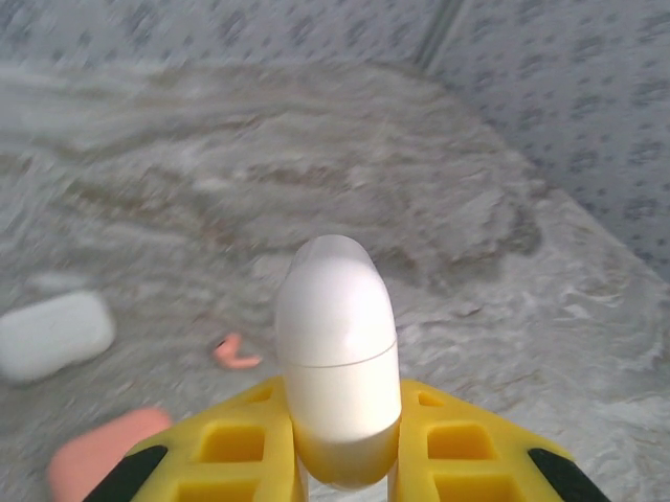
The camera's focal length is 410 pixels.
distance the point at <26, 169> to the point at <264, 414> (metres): 0.359
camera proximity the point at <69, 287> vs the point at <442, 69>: point at <69, 287>
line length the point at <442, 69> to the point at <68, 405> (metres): 0.822
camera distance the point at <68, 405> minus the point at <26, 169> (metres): -0.089
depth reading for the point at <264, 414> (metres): 0.071
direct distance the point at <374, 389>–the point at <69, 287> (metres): 0.285
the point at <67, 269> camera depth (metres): 0.285
